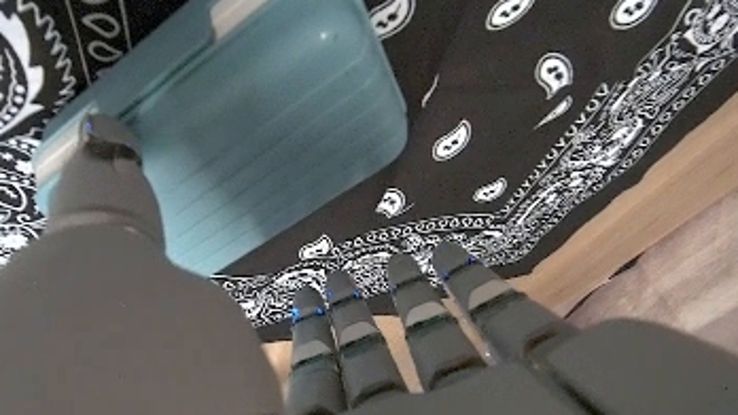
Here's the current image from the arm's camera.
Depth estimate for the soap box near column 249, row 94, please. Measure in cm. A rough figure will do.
13
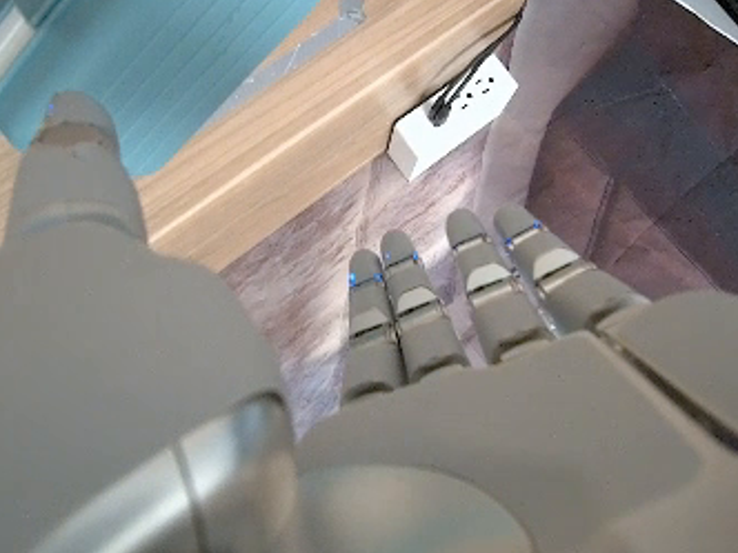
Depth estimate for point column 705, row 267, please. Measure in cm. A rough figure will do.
57
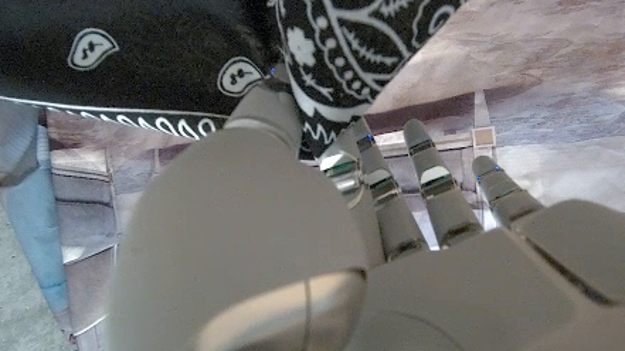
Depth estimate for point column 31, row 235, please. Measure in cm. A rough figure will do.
79
